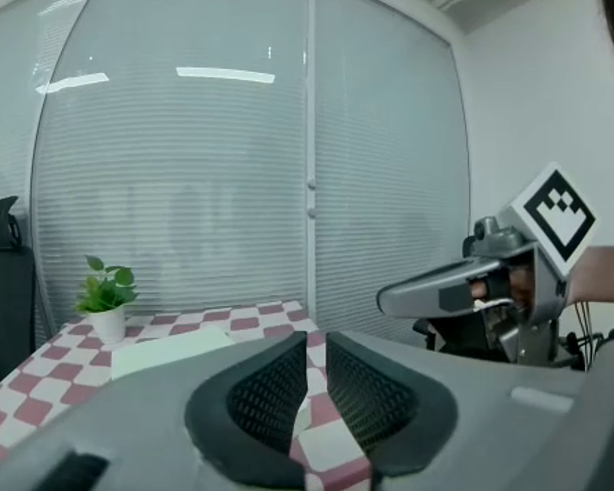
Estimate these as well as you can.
(1) Guess how far the pale slab @ (170, 352) is from the lens. (in millimeters)
Solution: 384 mm.
(2) Estimate the camera's range to pixel (433, 131). (in millimeters)
Solution: 984 mm.
(3) how far away is pixel (342, 133) from the camera in this shot
(in millimeters)
Solution: 801 mm.
(4) What's the camera's distance to pixel (273, 76)? (in millimeters)
Solution: 673 mm.
